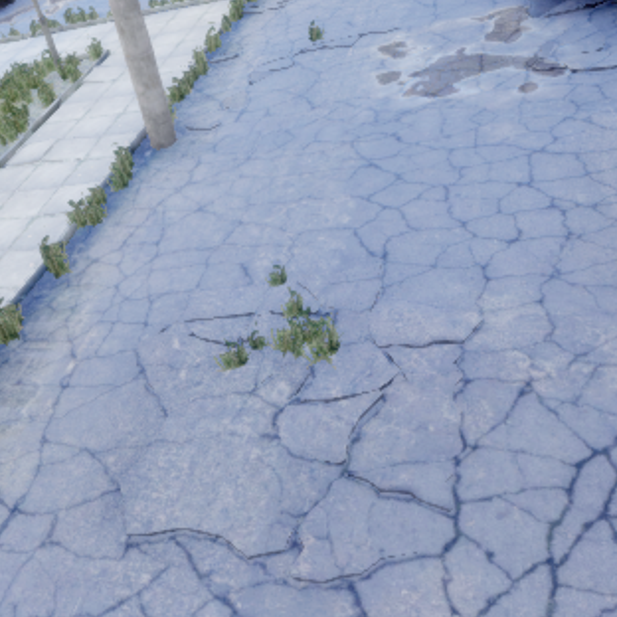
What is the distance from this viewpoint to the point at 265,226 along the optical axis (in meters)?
9.22

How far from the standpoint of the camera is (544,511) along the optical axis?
520cm

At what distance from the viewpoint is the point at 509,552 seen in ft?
16.2

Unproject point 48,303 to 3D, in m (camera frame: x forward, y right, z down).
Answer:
(8.52, -3.66, -0.07)

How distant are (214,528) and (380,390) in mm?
2142

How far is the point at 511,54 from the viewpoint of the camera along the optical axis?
40.5 ft

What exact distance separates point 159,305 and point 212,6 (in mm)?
13354

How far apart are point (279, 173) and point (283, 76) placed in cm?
404

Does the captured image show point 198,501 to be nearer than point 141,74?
Yes

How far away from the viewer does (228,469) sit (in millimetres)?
5801

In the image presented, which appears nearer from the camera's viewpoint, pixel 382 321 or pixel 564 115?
pixel 382 321

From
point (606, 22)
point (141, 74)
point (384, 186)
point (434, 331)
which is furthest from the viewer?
point (606, 22)

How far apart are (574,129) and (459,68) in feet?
10.1

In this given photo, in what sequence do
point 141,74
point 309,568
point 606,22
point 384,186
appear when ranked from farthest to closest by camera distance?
point 606,22 > point 141,74 > point 384,186 > point 309,568

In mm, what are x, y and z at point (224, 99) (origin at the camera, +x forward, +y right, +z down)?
(12989, -1745, -3953)

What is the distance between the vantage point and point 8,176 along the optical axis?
40.1ft

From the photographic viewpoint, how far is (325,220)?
9100 mm

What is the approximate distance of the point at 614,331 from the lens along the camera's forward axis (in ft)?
22.0

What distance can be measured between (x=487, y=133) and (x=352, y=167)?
1.94 metres

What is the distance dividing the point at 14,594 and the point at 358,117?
9.19 meters

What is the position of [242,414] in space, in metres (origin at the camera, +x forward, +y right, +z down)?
(6.40, -0.70, 1.11)

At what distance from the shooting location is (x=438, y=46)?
522 inches

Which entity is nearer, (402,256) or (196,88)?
(402,256)
